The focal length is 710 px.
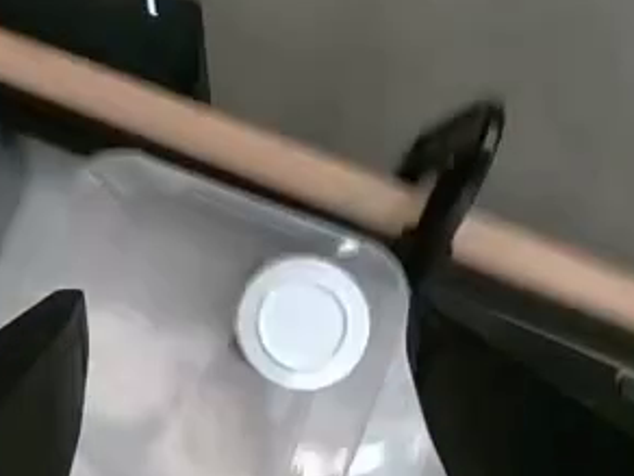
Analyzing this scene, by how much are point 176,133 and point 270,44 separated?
0.914 m

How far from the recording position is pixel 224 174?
1.129ft

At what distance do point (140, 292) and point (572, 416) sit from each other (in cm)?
29.3

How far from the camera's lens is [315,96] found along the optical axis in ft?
3.950

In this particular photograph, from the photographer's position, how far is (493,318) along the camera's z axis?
100mm

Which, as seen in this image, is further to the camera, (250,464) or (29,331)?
(250,464)

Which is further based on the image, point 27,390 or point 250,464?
point 250,464

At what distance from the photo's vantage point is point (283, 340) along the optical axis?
242mm

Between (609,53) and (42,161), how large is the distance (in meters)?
1.156

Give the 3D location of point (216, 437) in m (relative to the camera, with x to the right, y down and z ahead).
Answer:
(-0.051, 0.098, 0.348)

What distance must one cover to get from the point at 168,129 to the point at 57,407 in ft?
0.850

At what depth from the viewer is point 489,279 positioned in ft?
1.161

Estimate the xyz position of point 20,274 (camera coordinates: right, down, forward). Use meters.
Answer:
(-0.149, 0.019, 0.337)

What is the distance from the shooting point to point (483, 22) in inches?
49.04

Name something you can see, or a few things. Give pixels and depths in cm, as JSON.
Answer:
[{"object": "white-topped shaker", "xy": [302, 322], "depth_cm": 24.3}]

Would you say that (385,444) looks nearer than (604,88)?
Yes

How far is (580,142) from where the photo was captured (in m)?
1.260

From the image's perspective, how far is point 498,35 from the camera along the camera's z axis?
1248 millimetres
